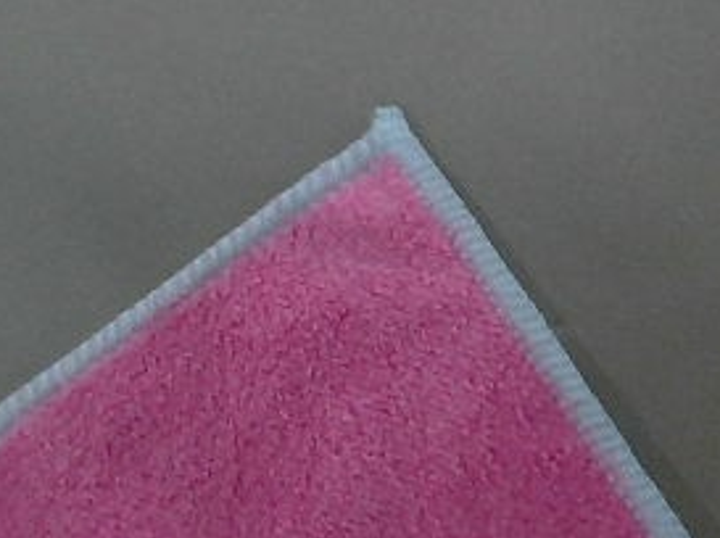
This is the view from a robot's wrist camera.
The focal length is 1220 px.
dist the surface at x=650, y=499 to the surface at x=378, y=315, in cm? about 6.1 centimetres
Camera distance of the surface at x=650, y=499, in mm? about 231 millimetres
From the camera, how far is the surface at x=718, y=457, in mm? about 229 millimetres
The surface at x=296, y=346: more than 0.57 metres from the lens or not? no
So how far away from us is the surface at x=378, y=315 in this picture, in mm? about 245 millimetres
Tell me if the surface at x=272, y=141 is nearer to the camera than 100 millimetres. no
